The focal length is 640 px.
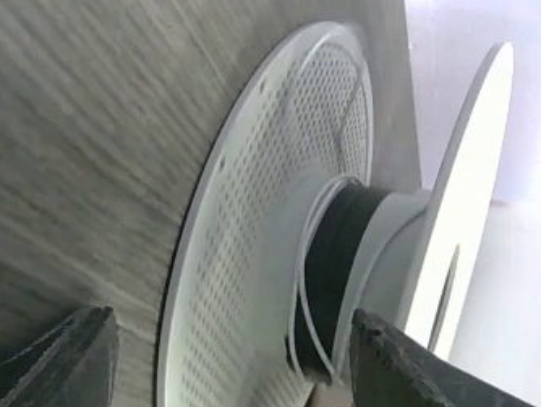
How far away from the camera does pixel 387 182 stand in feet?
1.36

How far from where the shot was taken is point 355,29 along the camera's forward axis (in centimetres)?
28.0

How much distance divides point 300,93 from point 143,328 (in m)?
0.11

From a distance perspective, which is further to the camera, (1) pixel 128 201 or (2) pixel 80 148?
(1) pixel 128 201

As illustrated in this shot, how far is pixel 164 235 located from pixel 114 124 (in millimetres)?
41

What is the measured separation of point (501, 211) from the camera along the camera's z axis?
37.6 centimetres

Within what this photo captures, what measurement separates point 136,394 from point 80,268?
5.4 cm

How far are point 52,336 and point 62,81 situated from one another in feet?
0.16

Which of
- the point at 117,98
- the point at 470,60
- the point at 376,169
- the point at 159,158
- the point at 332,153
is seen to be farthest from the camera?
the point at 470,60

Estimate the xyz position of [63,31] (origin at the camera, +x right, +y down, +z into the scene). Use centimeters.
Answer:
(-3.9, -3.2, 12.0)

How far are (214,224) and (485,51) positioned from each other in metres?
0.29

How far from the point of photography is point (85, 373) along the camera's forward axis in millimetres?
116

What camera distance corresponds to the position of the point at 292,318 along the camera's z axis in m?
0.25

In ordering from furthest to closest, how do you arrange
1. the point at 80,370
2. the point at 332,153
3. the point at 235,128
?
the point at 332,153
the point at 235,128
the point at 80,370

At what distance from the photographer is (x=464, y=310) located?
0.34 metres

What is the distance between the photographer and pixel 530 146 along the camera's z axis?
503 millimetres

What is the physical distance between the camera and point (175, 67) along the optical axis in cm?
15.8

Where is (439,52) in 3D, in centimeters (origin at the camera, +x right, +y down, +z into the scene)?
(11.3, -10.0, 43.7)

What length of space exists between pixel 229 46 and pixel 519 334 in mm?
228

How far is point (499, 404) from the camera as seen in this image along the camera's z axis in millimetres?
89

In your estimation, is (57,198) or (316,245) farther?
(316,245)

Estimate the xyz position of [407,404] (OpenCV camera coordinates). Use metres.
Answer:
(0.021, 0.031, 0.097)

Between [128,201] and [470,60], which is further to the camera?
[470,60]
